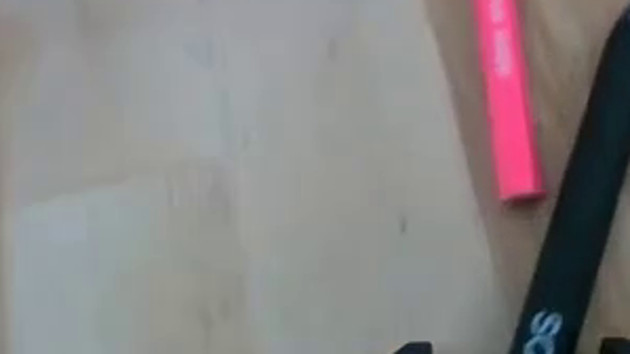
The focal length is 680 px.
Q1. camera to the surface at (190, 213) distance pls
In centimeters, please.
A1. 13.2 cm

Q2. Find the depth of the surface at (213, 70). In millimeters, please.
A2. 142 mm

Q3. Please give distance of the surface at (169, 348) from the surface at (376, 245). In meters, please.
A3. 0.040 m

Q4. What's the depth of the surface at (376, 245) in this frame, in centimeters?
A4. 12.0 cm

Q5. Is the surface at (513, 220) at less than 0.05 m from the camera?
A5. No

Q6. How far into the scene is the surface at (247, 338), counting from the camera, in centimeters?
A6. 12.1 cm

